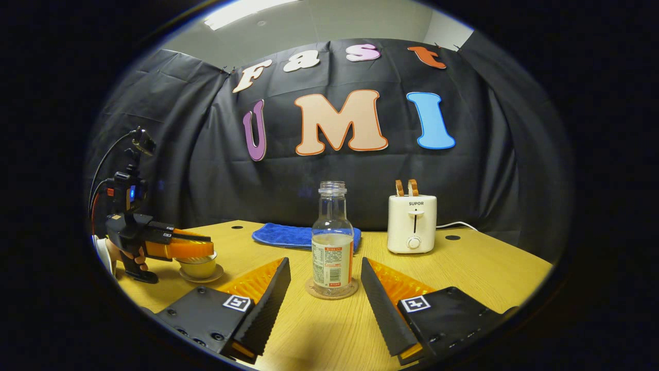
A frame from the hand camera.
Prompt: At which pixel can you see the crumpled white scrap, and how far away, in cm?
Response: Not in the image

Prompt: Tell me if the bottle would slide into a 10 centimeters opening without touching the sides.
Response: Yes

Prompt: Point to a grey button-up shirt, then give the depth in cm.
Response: Not in this picture

